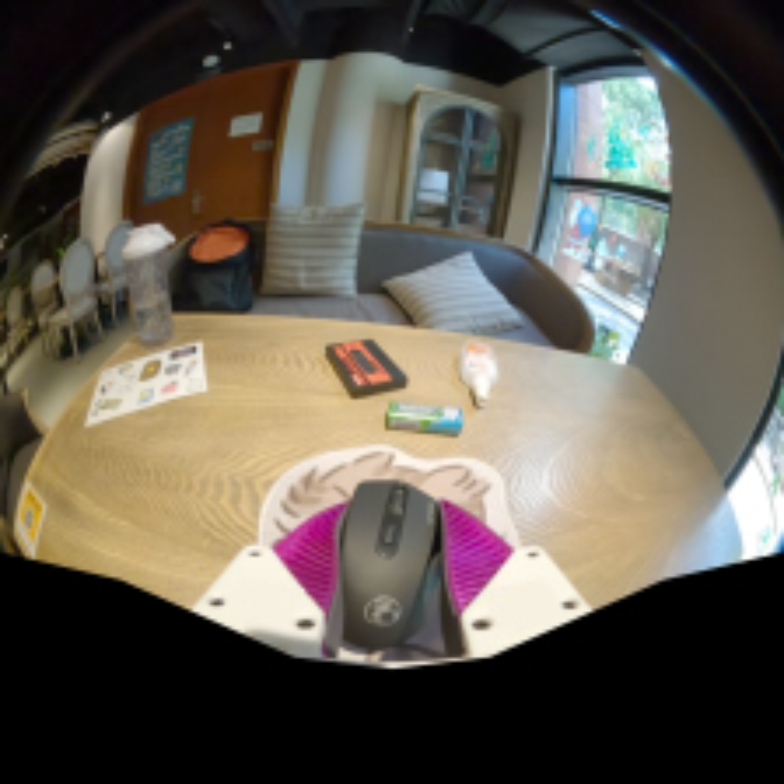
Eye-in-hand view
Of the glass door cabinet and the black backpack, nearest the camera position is the black backpack.
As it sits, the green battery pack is 2 centimetres tall.
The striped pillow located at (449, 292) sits 117 centimetres from the camera.
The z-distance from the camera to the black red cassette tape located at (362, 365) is 42 centimetres.
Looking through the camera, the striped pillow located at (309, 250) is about 116 centimetres away.
